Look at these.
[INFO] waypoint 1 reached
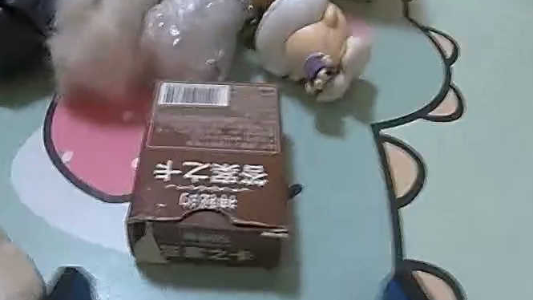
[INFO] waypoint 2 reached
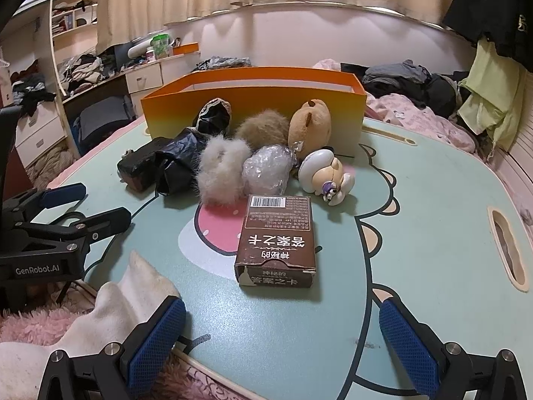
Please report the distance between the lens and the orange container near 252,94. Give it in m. Around 0.179 meters
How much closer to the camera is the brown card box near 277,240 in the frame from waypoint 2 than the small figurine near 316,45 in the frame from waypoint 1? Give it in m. 0.041 meters
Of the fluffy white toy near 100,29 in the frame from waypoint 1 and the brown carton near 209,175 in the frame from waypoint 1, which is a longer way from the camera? The fluffy white toy
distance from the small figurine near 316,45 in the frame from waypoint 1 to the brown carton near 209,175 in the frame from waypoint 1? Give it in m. Around 0.063 meters
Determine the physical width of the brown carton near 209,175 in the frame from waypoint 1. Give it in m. Around 0.040 meters
